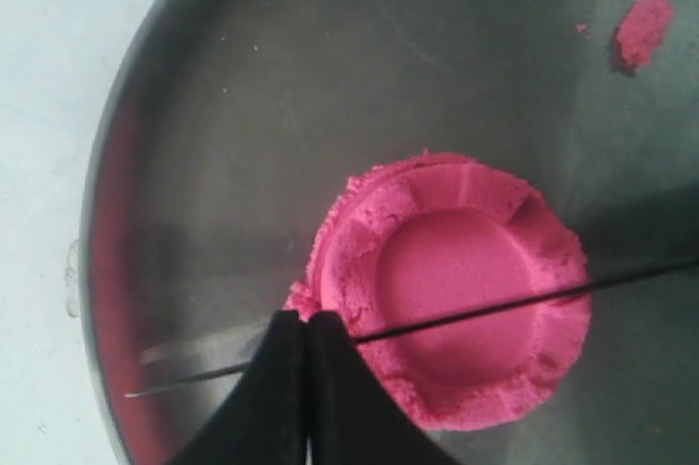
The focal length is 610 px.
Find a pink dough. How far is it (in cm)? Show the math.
Position in the image: (642, 29)
Opposite edges: (624, 18), (662, 41)
Size in pixels = sqrt((662 - 624)^2 + (41 - 18)^2) = 44 px
Real size: about 1.2 cm
Distance = focal length * real size / size in pixels = 610 * 1.2 / 44 = 16.6 cm
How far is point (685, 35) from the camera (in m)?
0.18
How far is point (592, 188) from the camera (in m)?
0.18
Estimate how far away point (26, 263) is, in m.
0.19
